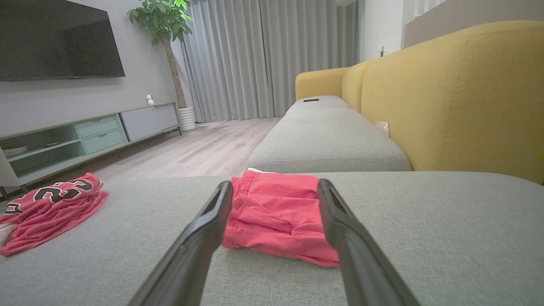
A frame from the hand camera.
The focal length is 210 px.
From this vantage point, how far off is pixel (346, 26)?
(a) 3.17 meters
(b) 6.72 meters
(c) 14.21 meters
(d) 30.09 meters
a
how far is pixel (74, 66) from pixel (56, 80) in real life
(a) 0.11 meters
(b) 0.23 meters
b
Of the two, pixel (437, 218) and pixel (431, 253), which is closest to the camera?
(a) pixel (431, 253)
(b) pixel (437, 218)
a
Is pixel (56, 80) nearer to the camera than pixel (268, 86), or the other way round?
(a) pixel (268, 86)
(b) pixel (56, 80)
b
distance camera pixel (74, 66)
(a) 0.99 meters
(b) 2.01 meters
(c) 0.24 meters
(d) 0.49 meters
b
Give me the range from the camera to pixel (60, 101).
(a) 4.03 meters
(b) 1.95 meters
b
